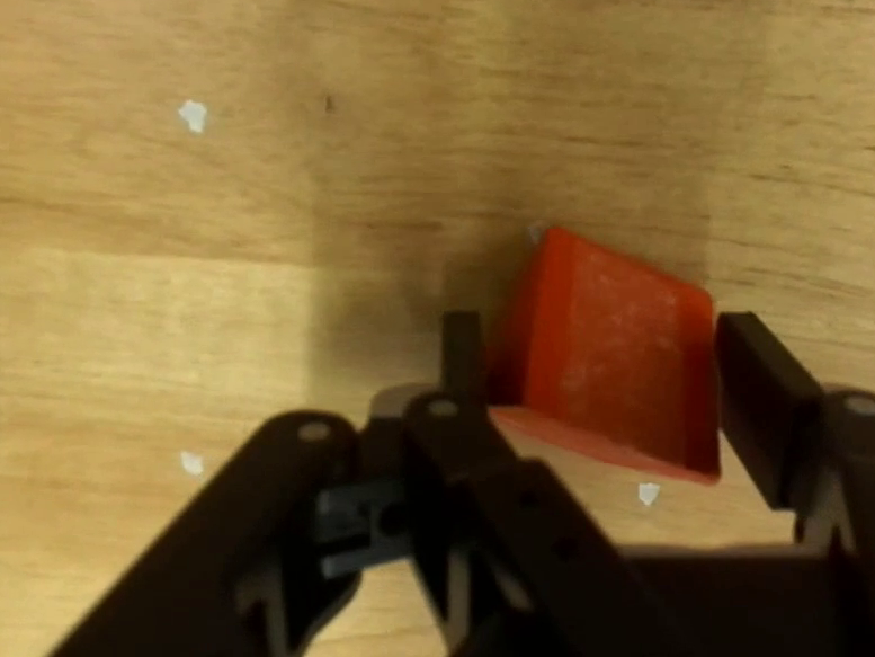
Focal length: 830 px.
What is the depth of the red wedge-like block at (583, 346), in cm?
16.3
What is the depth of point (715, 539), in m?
0.203
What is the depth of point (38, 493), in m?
0.184
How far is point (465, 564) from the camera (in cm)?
10.1
